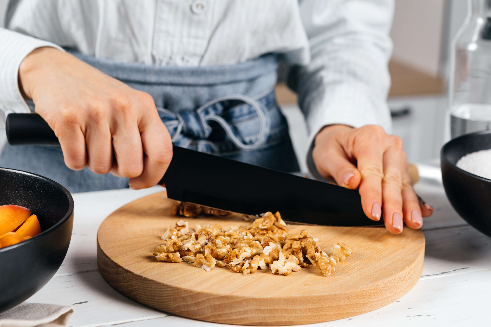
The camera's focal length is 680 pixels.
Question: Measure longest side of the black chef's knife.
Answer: 31.1 centimeters.

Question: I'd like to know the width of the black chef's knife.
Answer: 3.9 centimeters.

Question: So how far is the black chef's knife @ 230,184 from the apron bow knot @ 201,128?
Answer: 13.2 centimeters.

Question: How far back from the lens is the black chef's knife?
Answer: 54.4 centimeters.

